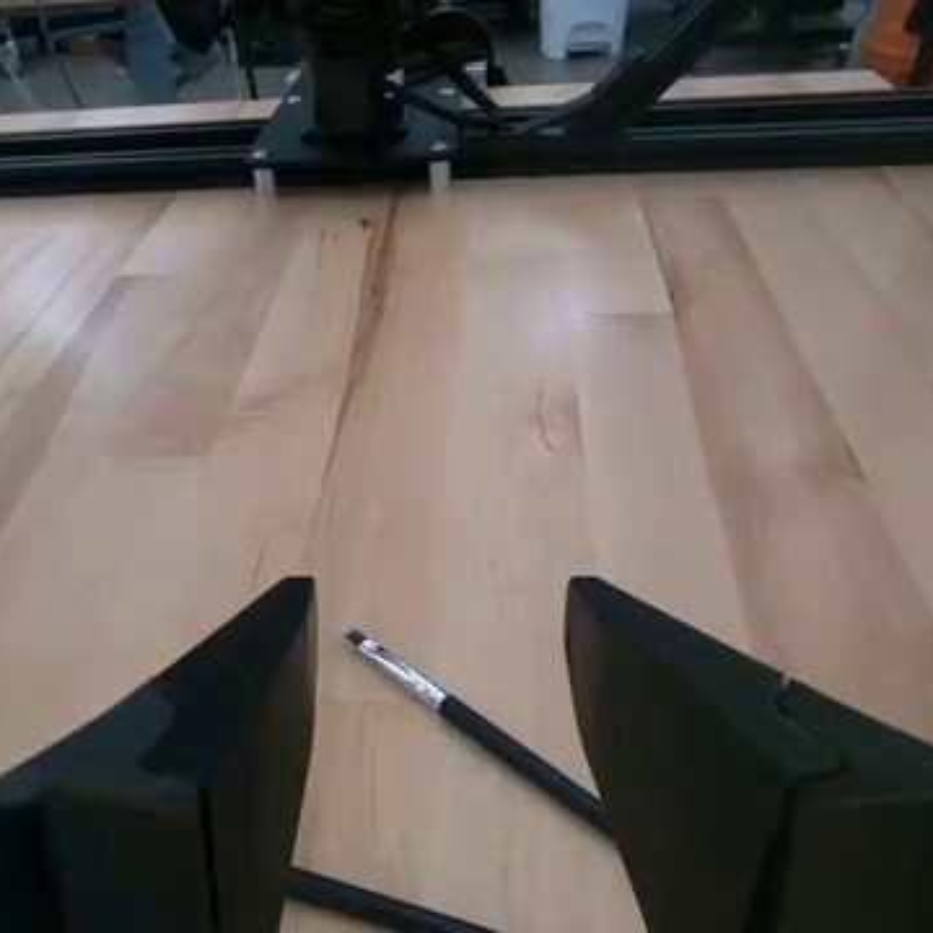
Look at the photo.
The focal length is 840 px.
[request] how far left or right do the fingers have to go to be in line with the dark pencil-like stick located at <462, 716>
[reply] 1.4cm to the right.
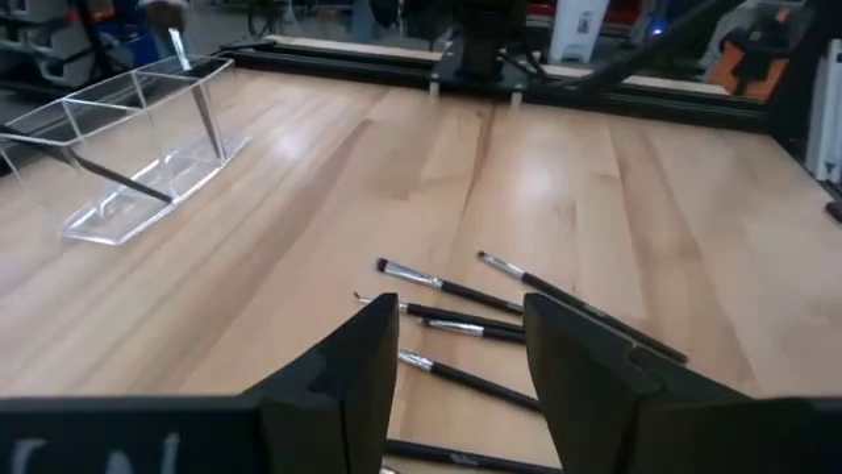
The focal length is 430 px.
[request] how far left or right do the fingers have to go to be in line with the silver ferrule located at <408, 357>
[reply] 1.9cm to the left.
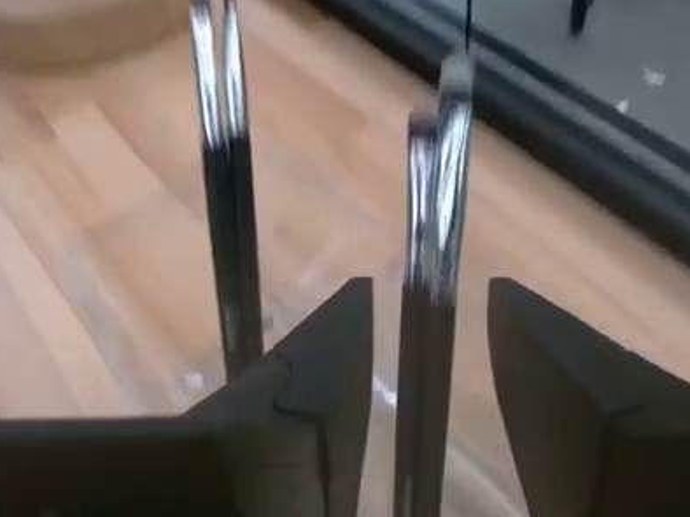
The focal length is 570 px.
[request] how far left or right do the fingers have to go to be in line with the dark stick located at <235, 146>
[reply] 4.5cm to the left.
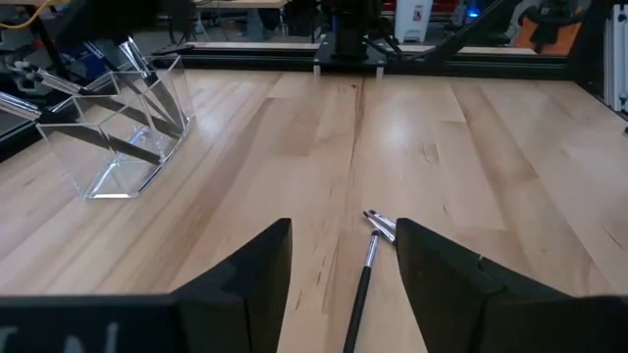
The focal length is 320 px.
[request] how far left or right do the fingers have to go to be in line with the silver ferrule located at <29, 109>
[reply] 24.6cm to the left.
